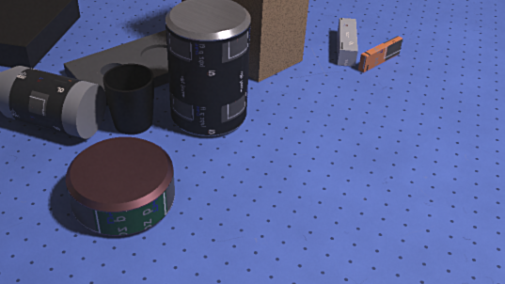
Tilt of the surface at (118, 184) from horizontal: 0°
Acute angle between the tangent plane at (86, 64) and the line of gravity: 90°
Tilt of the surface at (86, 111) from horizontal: 90°
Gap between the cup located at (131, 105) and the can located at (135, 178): 3.7 cm
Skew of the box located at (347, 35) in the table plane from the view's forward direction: 4°
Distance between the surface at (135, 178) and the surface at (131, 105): 9.2 cm
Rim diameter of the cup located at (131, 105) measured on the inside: 4.2 cm
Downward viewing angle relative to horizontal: 40°
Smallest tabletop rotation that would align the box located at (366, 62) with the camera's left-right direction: 41°
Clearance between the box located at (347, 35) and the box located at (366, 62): 0.6 cm
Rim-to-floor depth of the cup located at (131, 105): 5.0 cm
